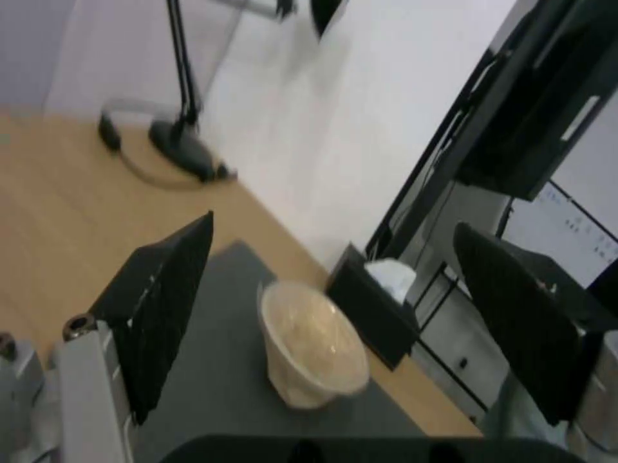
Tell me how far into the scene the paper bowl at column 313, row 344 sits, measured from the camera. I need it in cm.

47

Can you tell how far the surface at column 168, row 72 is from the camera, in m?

0.82

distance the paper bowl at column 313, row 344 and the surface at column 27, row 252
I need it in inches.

14

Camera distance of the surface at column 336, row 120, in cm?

78

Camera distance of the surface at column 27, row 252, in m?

0.30

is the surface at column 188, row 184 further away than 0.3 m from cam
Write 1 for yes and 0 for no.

1

